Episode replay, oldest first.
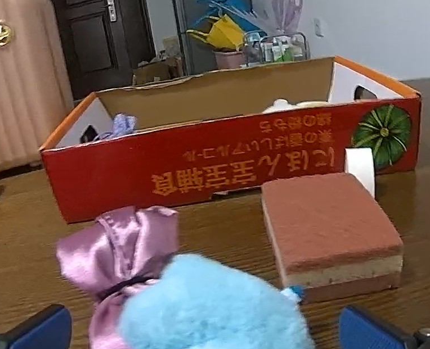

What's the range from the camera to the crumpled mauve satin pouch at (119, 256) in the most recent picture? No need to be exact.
0.20 m

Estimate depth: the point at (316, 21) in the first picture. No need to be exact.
1.86 m

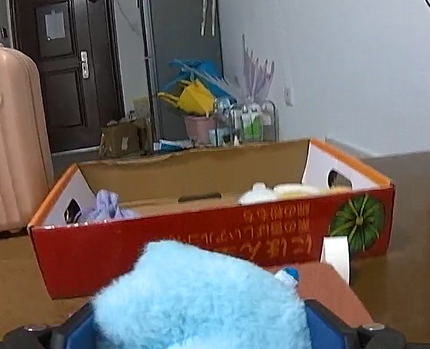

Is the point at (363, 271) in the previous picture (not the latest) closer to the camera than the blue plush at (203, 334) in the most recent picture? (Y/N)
N

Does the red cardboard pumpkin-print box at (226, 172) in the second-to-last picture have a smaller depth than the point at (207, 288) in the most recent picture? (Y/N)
N

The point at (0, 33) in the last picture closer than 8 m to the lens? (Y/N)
Y

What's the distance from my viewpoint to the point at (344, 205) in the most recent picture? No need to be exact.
0.36 m

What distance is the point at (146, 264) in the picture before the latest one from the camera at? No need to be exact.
0.20 m

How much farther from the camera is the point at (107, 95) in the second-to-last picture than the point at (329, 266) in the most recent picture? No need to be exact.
0.22 m

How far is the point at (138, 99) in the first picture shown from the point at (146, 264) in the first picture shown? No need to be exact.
0.37 m

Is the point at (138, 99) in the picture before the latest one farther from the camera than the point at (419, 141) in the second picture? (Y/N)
N

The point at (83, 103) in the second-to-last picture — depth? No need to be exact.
0.47 m

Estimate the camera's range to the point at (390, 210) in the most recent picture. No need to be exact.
0.37 m

